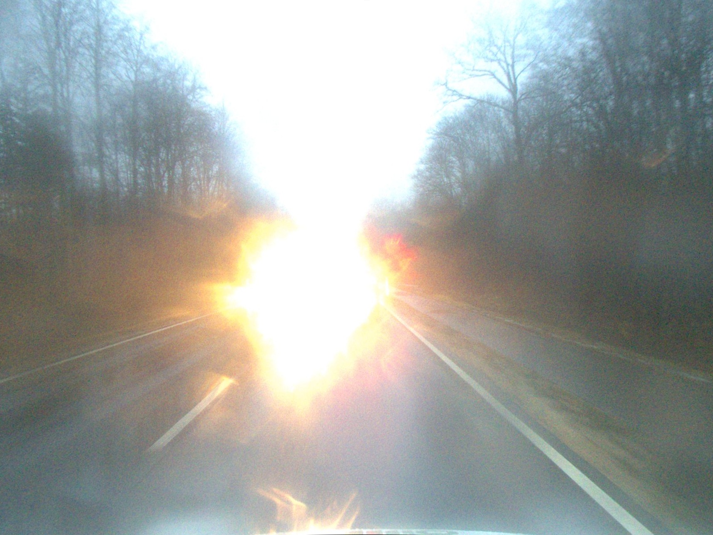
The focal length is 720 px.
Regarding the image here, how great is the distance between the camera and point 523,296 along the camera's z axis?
42.7 meters

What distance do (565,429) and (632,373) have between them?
488cm

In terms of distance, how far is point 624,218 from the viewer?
25392 mm

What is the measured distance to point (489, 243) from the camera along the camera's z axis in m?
57.5

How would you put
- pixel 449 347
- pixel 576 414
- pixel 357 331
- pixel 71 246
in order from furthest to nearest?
1. pixel 71 246
2. pixel 357 331
3. pixel 449 347
4. pixel 576 414

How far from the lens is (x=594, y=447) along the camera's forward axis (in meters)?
6.52

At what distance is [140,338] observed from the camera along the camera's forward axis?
17.3 metres

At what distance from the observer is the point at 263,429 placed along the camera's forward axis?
687 cm

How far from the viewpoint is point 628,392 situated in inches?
387

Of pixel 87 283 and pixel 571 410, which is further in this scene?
pixel 87 283

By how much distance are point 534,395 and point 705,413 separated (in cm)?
198

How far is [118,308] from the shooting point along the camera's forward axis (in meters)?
41.5

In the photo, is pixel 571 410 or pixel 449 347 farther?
pixel 449 347

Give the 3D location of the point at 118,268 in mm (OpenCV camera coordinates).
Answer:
(-13606, 44, 41349)

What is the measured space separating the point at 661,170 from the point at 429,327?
36.7ft

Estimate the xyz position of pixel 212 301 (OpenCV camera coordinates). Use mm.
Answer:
(-10760, 2389, 54045)

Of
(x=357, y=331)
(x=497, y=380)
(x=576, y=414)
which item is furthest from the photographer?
(x=357, y=331)

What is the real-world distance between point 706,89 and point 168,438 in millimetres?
16082

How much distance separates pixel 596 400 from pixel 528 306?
107 feet

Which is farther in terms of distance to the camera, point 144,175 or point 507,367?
point 144,175

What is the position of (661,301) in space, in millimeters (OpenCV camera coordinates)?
(10823, 1160, 25433)

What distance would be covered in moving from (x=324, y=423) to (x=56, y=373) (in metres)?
6.68

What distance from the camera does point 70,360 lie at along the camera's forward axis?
1318 cm
